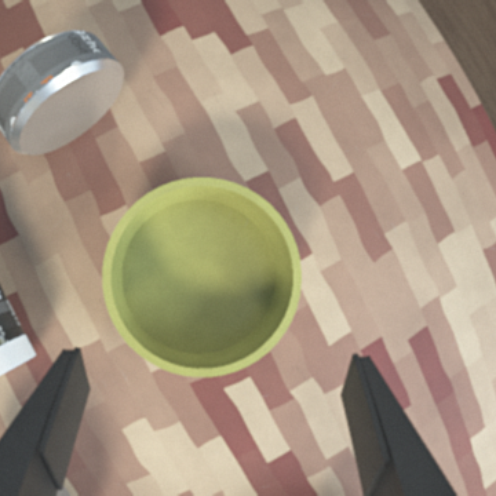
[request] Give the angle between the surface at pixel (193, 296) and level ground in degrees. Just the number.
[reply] 0
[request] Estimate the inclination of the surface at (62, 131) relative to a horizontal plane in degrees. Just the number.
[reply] 90
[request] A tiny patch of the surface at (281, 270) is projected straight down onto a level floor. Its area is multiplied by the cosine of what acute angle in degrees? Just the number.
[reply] 88
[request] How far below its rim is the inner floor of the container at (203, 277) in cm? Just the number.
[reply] 4.2
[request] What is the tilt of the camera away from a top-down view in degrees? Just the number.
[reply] 10
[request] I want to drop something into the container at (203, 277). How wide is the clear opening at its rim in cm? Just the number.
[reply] 10.5
